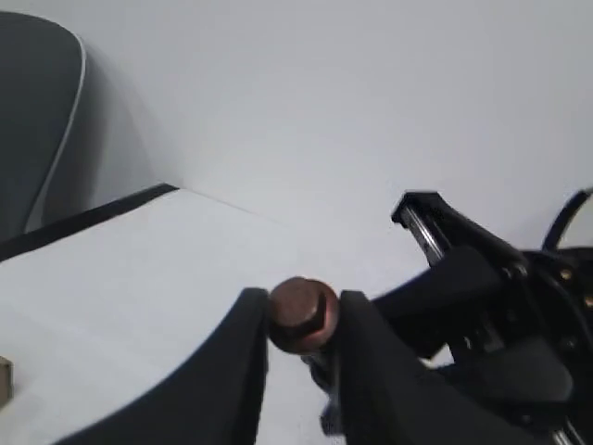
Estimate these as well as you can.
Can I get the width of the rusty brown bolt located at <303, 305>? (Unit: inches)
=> About 0.6 inches.
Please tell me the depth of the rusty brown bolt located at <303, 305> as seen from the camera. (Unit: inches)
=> About 4.3 inches.
